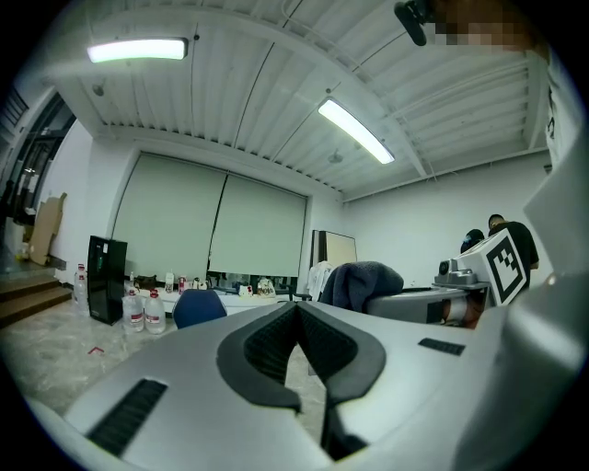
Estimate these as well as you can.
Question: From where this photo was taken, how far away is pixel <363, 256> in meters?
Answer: 2.84m

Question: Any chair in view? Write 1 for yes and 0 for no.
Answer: 1

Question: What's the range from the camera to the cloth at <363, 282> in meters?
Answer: 0.13m

